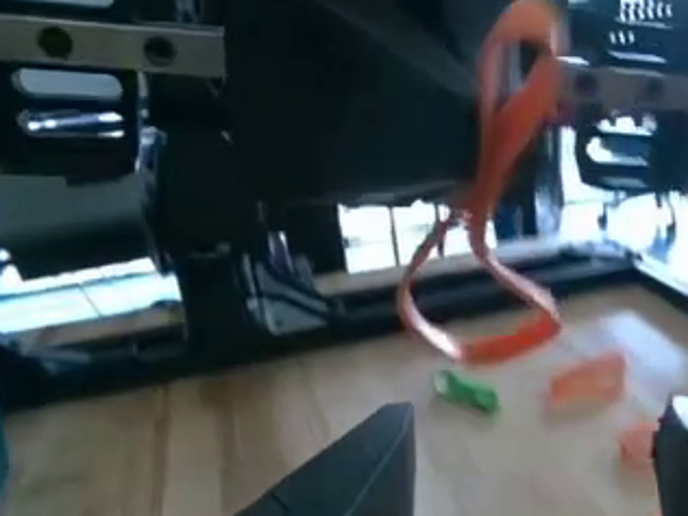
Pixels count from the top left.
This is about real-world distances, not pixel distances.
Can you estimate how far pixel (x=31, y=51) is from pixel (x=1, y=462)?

38.1 cm

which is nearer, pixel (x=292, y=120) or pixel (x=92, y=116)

pixel (x=292, y=120)

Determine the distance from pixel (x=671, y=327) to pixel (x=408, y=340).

21.5 cm

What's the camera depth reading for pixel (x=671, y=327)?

52.8 cm

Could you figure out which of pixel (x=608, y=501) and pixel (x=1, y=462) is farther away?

pixel (x=1, y=462)

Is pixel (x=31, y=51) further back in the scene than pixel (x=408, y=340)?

no

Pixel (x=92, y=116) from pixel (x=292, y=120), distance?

5.5 cm

